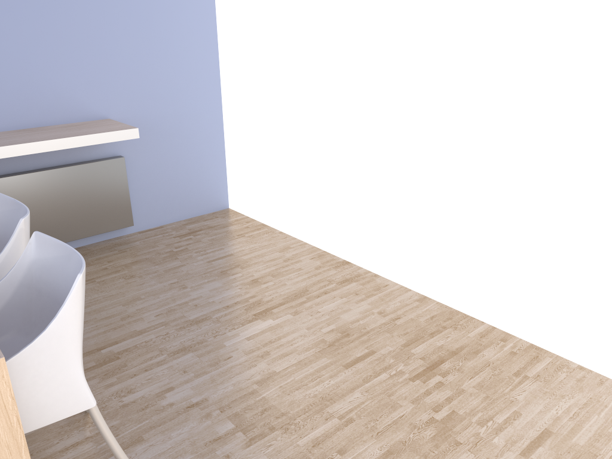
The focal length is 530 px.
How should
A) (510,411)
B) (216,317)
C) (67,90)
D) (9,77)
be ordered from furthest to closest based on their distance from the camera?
1. (67,90)
2. (9,77)
3. (216,317)
4. (510,411)

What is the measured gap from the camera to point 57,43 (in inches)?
127

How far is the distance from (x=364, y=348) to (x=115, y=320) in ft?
4.25

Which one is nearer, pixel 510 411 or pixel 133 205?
pixel 510 411

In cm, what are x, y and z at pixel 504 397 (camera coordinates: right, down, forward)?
(81, 68, 216)

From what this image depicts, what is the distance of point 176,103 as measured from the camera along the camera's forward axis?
12.6 ft

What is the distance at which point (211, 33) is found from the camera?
12.7 ft

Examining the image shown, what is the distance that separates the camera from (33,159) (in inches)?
131

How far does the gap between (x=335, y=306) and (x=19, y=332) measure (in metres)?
1.55

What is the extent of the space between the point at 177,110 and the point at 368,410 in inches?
104

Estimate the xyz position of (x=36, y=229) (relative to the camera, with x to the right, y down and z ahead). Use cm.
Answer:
(-171, 0, 337)

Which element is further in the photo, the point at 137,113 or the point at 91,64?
the point at 137,113

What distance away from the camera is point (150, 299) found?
2953mm

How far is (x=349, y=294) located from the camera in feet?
9.80

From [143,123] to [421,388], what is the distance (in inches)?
103

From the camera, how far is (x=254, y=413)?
2085mm

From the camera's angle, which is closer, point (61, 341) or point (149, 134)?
point (61, 341)

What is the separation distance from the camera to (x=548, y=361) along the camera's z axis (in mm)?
2379

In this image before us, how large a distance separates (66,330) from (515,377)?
5.90 ft

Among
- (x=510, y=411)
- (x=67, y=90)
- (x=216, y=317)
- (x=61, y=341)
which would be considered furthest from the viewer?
(x=67, y=90)

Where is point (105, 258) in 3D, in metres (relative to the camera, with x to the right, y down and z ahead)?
(-1.31, 0.19, 3.48)

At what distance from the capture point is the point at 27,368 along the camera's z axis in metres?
1.43

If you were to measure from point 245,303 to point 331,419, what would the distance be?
3.30 ft
